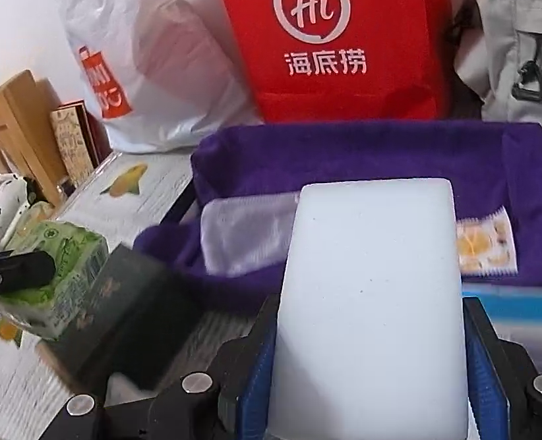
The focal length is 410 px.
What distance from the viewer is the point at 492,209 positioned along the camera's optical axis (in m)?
0.290

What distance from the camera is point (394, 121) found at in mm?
376

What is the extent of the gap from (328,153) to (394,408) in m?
0.353

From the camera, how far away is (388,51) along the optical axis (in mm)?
356

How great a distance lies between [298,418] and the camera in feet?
0.298

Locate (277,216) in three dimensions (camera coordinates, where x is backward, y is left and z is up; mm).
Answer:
(-366, -6, 3)

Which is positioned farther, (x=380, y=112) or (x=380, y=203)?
(x=380, y=112)

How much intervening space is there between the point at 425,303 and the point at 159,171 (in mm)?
469

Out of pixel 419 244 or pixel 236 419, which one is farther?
pixel 419 244

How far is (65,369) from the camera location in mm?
247

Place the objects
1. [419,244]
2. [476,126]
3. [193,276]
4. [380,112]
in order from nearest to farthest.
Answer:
[419,244] < [193,276] < [476,126] < [380,112]

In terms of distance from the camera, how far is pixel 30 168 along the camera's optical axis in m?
1.088

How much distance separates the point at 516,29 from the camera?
0.943 ft

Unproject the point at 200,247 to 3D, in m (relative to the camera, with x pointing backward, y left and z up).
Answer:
(-0.377, 0.067, -0.025)

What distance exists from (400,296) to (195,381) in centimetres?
5.4

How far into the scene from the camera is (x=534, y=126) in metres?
0.298

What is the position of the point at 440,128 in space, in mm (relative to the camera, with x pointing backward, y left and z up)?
(-353, -158, 88)

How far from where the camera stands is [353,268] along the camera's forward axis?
4.22 inches

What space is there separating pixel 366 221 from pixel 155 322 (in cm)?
21.6

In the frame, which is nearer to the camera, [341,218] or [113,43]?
[341,218]

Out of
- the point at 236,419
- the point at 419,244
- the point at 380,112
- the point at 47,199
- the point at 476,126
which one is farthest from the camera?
the point at 47,199

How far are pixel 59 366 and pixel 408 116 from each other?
391 millimetres

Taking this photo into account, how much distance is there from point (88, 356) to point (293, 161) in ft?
0.927
